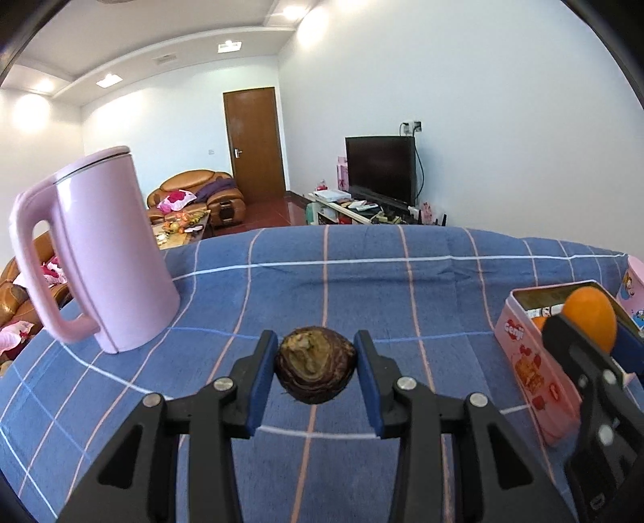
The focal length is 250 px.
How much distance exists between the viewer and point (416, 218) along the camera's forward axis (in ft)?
4.287

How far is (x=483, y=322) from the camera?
213 millimetres

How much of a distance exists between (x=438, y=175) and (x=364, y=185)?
0.651 meters

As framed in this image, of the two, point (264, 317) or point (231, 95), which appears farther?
point (231, 95)

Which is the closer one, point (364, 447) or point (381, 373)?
point (381, 373)

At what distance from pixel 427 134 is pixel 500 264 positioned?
140.5cm

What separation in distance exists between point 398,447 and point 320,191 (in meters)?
2.258

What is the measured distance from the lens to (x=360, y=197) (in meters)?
1.895

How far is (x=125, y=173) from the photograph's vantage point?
0.183 m

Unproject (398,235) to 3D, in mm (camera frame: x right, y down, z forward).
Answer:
(96, -47, 272)

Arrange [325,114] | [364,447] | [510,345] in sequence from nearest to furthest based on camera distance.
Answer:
[364,447] < [510,345] < [325,114]

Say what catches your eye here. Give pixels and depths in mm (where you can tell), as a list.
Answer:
- held orange (589, 320)
- tall pink kettle (100, 250)
- dark brown wrinkled fruit (315, 369): 99 mm
- blue cloth (362, 281): 257 mm
- tin (527, 363)

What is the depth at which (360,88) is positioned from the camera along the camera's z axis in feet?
5.316

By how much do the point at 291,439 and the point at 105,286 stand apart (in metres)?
0.227

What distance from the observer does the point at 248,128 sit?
136.99 inches

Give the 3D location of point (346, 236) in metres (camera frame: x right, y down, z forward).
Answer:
(0.037, -0.045, 0.281)

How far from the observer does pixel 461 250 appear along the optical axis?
24.8 cm

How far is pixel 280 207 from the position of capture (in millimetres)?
3640
